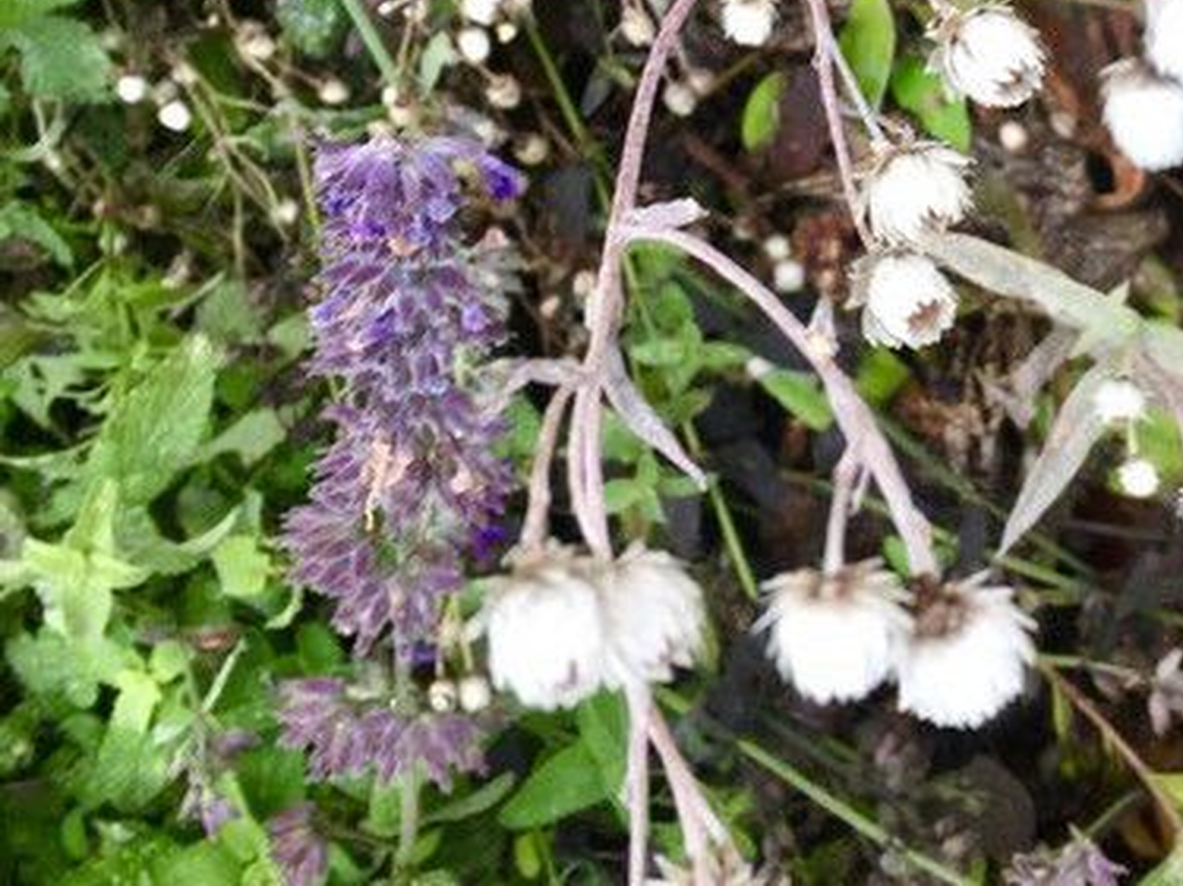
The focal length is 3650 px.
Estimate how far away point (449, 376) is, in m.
0.43
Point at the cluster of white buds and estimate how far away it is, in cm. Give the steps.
Location: (900, 641)
Edges: (758, 622), (1029, 663)
Size in the image = sqrt((1029 - 758)**2 + (663 - 622)**2) = 274 px
True size ~ 2.7 cm
Distance from the camera = focal length * true size / size in the image = 3650 * 2.7 / 274 = 36.0 cm
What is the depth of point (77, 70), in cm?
48.3
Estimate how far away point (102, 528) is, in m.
0.45
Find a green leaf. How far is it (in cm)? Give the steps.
Location: (159, 424)
Edges: (121, 493), (209, 345)
Size in the image = sqrt((209 - 121)**2 + (493 - 345)**2) = 172 px
True size ~ 2.2 cm
Distance from the camera = focal length * true size / size in the image = 3650 * 2.2 / 172 = 46.7 cm
